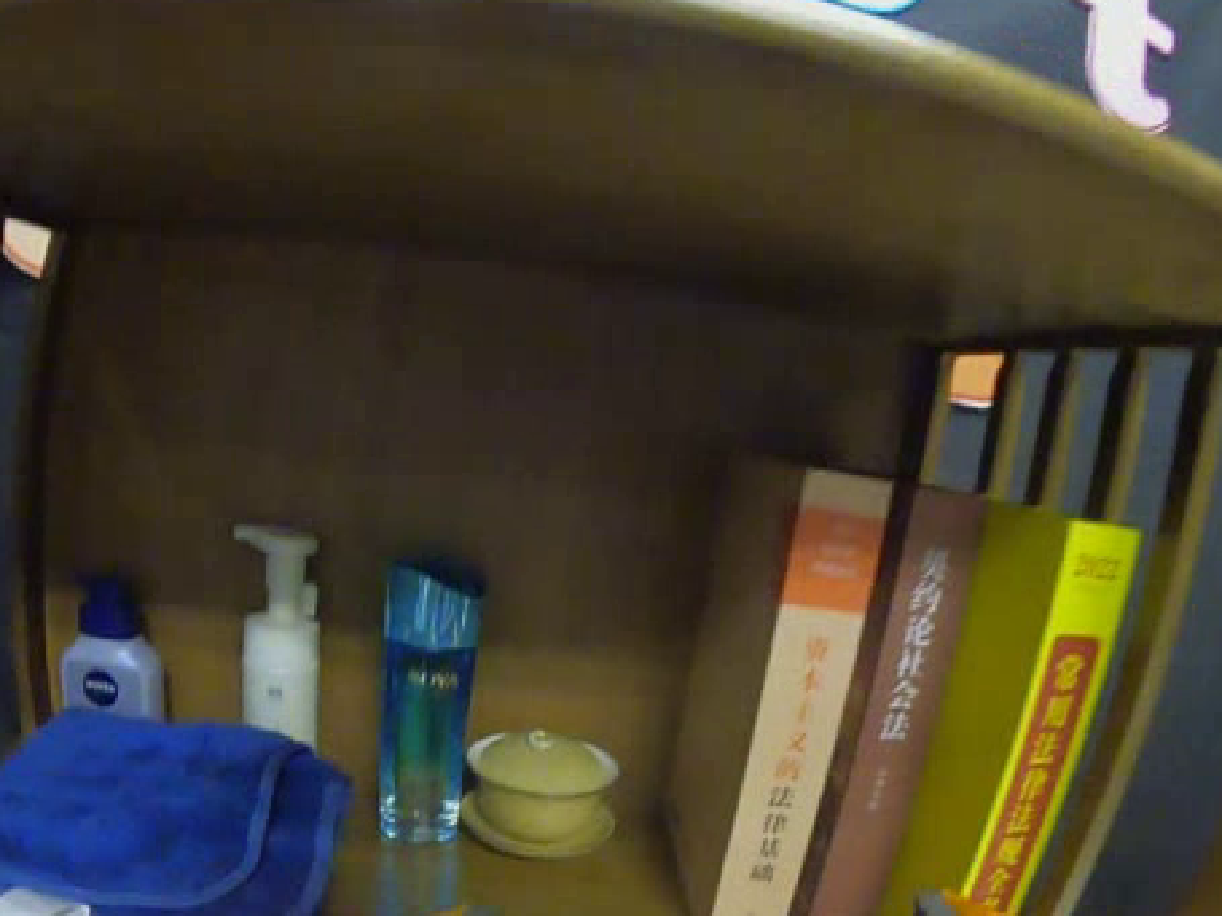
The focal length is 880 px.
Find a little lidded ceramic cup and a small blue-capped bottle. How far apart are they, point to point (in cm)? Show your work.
Little lidded ceramic cup: pixel (543, 788), depth ≈ 45.4 cm
Small blue-capped bottle: pixel (111, 654), depth ≈ 42.0 cm
Offset in the image plane ≈ 26.6 cm
Depth offset = 45.4 - 42.0 = 3.4 cm
Total distance = sqrt(offset in the image plane^2 + depth offset^2) = sqrt(26.6^2 + 3.4^2) = 26.8 cm
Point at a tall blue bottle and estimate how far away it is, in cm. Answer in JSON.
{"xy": [428, 702], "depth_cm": 45.9}
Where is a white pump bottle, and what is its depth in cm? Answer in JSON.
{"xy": [277, 635], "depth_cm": 45.1}
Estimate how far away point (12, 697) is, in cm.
39.8
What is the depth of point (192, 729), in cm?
37.6
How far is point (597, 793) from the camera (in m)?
0.475
